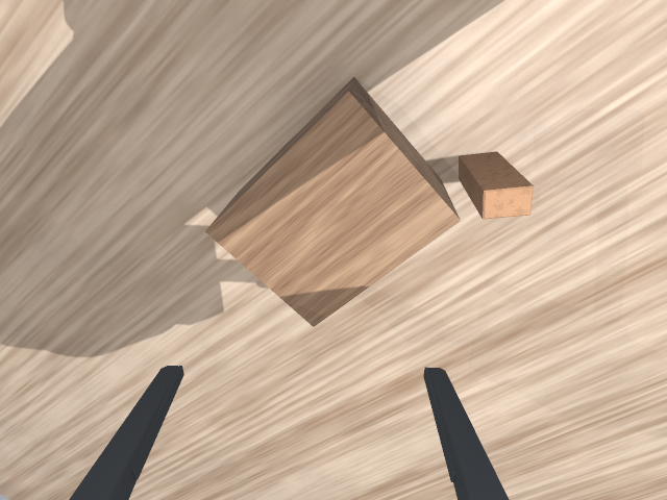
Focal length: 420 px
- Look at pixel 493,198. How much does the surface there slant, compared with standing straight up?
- 90°
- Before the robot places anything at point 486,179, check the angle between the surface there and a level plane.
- 90°
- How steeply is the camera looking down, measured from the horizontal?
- 62°
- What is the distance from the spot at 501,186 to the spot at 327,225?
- 0.08 m
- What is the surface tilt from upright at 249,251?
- 90°
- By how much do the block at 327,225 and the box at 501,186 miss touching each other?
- 0.01 m
